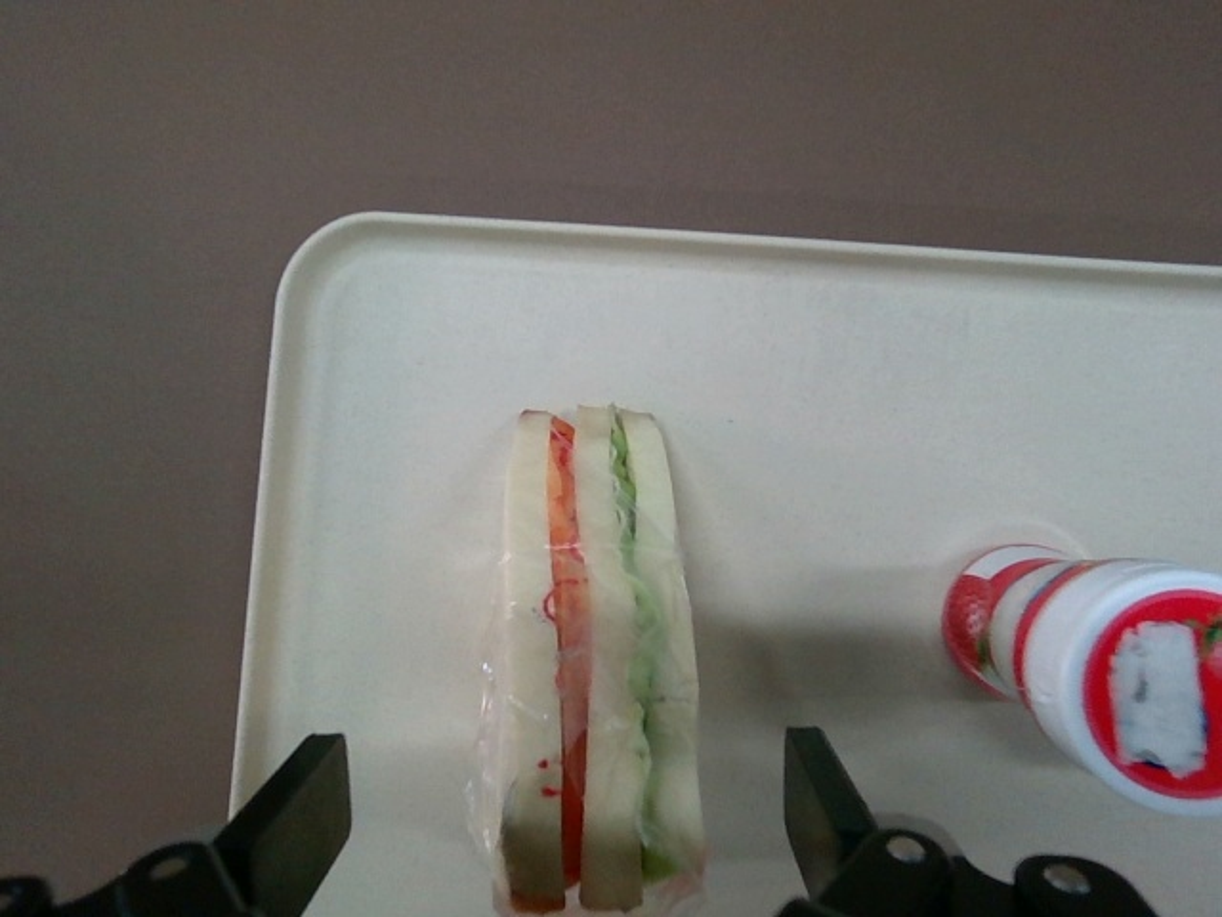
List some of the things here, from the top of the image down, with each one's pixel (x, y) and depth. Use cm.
1. white tray: [844, 426]; 24.5 cm
2. red and white bottle: [1117, 663]; 15.9 cm
3. wrapped sandwich: [590, 780]; 15.5 cm

